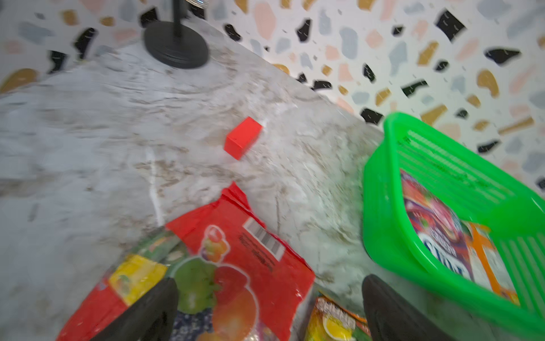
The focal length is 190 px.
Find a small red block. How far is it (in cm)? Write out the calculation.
Pixel: (243, 135)
Endpoints: (228, 153), (255, 121)
Apparent size = √((255 - 228)² + (153 - 121)²) = 42 px
True size ≈ 6.0 cm
Depth = focal length × true size / apparent size = 190 × 6.0 / 42 = 27.1 cm
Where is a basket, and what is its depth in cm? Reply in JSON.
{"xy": [489, 199], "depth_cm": 36.7}
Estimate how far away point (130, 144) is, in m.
0.232
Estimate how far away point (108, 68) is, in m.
0.275
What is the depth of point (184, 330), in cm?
13.1
